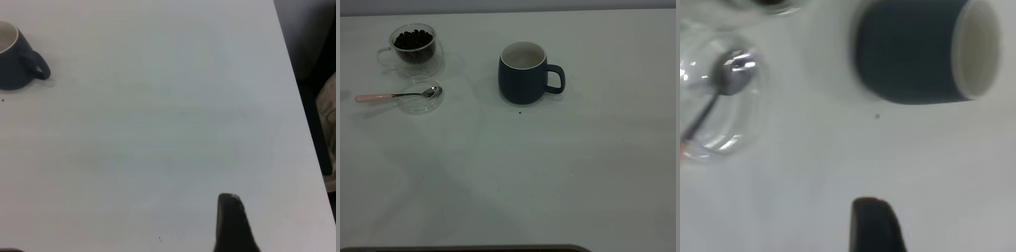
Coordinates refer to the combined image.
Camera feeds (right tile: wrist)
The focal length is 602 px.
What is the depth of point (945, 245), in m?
0.623
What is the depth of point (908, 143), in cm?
56.3
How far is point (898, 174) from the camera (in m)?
0.553
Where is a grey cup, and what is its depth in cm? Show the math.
Position in the image: (922, 45)
Opposite edges: (853, 47), (1000, 47)
Apparent size = 1000 - 853 = 147 px
Real size ≈ 11.6 cm
Depth = focal length × real size / apparent size = 602 × 11.6 / 147 = 47.5 cm
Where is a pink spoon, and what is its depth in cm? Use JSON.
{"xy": [687, 143], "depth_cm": 38.1}
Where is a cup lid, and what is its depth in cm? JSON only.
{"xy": [701, 93], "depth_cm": 38.5}
